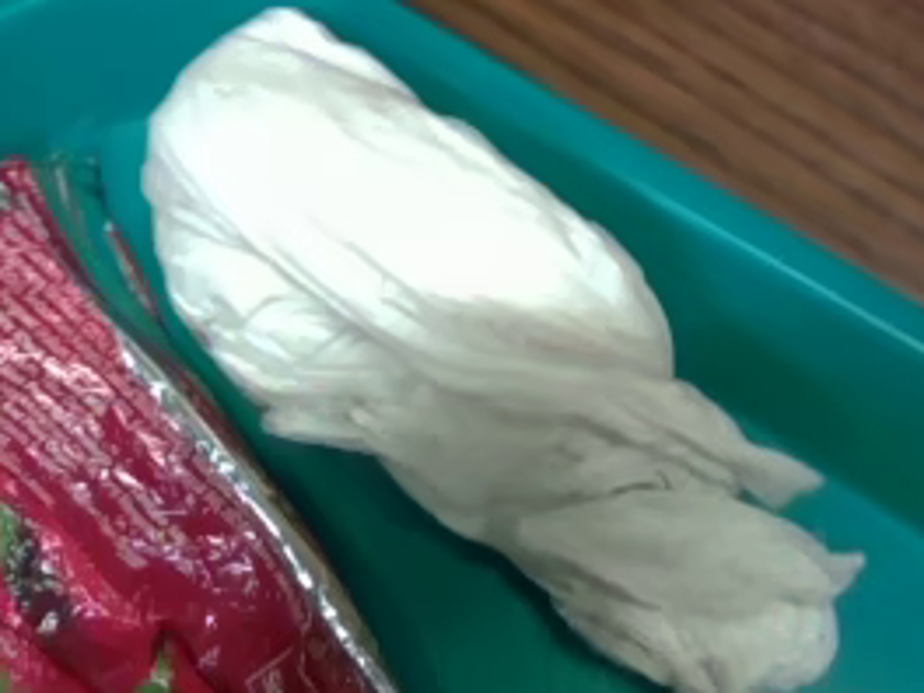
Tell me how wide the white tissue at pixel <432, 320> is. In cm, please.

It measures about 3.2 centimetres.

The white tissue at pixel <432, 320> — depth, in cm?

The white tissue at pixel <432, 320> sits about 11.1 centimetres away.

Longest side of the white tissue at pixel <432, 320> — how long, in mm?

Looks like 84 millimetres.

